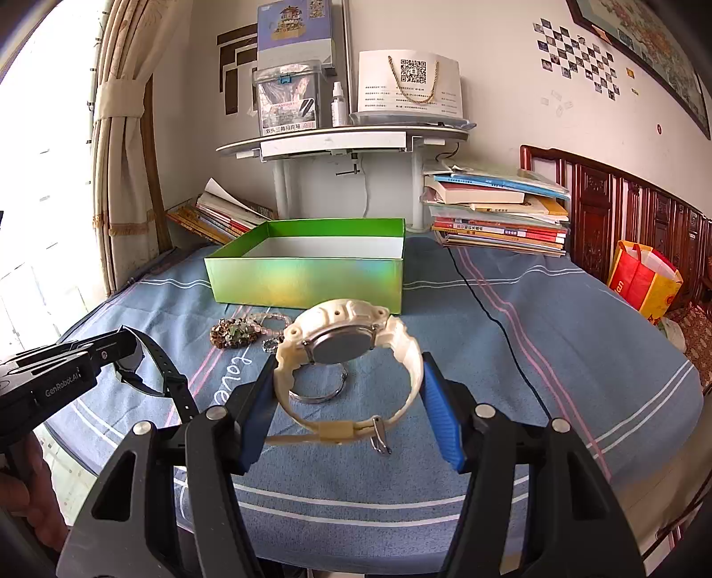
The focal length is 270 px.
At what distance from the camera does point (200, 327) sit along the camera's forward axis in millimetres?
329

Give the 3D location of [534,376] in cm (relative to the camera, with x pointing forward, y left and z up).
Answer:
(21.5, -17.8, -8.6)

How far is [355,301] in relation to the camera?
122 millimetres

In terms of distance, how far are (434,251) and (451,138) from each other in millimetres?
219

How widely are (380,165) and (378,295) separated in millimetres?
478

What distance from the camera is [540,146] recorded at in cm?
58.7

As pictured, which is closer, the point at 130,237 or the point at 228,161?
the point at 130,237

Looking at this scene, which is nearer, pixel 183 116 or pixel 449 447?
pixel 449 447

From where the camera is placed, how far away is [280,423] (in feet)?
0.652

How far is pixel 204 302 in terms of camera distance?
15.16 inches

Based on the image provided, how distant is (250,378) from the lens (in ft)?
0.807

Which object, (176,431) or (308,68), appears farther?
(308,68)

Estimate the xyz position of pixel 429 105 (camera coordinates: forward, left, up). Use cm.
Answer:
(48.9, -17.1, 40.5)

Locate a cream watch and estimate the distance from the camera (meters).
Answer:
[351,351], 0.124 meters

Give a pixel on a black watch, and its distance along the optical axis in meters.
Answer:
(147, 369), 0.246 meters

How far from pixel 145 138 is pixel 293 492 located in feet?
2.384

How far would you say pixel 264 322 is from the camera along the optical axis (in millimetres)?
336

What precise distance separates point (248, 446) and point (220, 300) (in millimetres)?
358

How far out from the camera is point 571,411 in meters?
0.168
